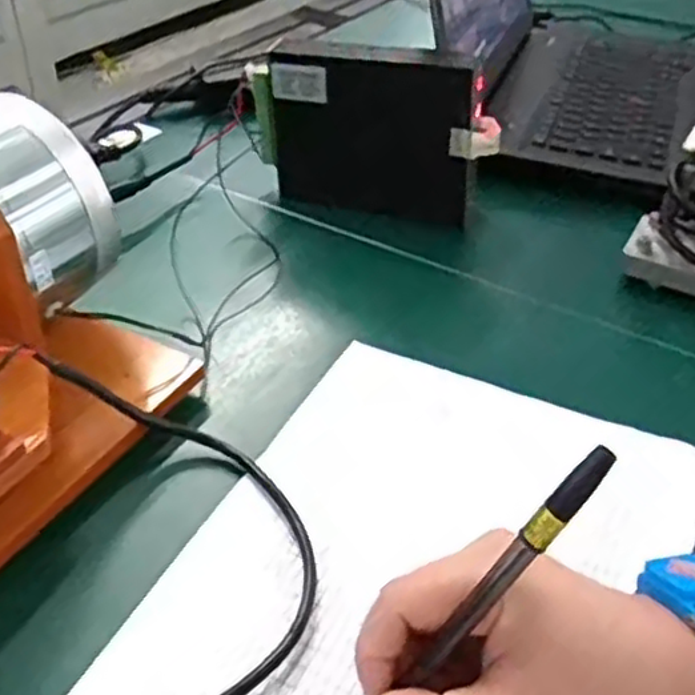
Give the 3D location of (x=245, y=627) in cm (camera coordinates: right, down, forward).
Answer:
(-4.4, 12.1, 35.8)

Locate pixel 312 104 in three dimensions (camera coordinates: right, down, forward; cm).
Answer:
(-2.6, -17.7, 61.1)

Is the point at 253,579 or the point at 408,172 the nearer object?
the point at 253,579

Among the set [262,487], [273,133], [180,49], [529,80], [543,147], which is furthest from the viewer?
[180,49]

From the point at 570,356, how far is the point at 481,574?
0.323 metres

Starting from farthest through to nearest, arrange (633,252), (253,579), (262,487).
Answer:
1. (633,252)
2. (262,487)
3. (253,579)

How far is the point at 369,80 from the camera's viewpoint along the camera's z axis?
1.924 feet

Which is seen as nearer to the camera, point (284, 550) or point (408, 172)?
point (284, 550)

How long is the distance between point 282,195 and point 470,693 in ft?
1.506

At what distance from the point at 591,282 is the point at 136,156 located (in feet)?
1.300

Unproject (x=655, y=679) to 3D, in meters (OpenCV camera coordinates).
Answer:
(0.111, 0.119, 0.296)

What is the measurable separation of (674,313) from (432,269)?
171 mm

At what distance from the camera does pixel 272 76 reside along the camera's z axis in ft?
1.999

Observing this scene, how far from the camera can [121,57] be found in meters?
1.997

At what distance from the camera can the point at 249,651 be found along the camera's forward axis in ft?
1.142

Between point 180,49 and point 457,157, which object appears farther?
point 180,49

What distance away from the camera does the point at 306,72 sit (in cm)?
59.6

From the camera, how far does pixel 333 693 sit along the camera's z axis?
33.3cm

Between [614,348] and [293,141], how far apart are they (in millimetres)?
281

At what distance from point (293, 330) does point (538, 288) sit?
7.21 inches

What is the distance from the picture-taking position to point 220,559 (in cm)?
38.8

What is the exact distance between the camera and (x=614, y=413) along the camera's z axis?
595 millimetres

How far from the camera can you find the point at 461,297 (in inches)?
24.31
